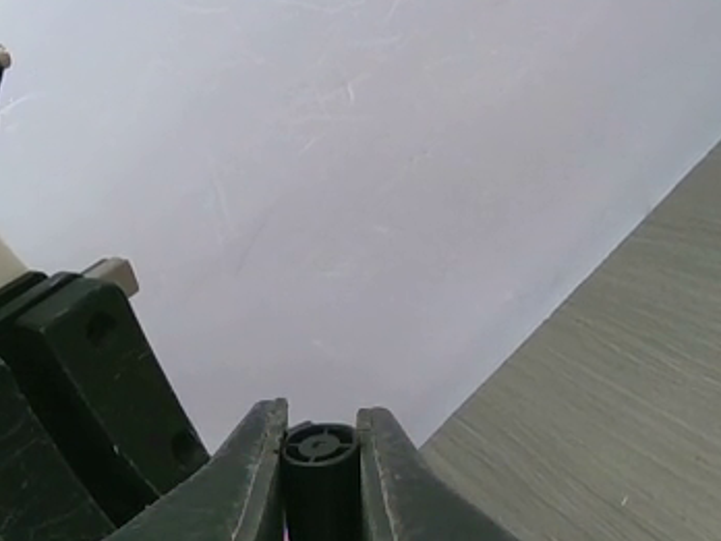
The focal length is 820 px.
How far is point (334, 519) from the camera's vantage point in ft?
0.386

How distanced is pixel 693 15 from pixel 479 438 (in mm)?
481

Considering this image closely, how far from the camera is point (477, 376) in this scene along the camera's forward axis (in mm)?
815

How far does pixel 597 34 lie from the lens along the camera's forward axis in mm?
788

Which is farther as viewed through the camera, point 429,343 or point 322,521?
point 429,343

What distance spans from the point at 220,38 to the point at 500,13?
0.838 feet

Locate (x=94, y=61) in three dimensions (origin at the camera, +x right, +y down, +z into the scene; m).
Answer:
(-0.208, -0.163, 0.640)

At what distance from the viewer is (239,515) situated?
0.294 ft

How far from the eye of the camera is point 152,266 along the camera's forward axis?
685mm

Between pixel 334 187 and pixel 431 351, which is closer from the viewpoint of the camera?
pixel 334 187

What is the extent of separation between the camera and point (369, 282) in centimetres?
75.6

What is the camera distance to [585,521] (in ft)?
1.660

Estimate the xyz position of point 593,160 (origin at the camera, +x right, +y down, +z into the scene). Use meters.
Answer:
(0.228, -0.106, 0.813)

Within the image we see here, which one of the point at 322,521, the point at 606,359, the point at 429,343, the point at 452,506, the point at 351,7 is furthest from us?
the point at 429,343

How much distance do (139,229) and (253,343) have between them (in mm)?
143

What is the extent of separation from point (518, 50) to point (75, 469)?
671mm

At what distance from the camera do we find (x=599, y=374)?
59.7cm

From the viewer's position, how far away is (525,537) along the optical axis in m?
0.529

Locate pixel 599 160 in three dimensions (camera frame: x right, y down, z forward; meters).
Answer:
(0.235, -0.107, 0.816)

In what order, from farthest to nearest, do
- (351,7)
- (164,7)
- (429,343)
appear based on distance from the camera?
(429,343)
(351,7)
(164,7)

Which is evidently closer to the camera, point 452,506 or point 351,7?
point 452,506

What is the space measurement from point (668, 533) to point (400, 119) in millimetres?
420

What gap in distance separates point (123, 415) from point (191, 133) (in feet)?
1.738
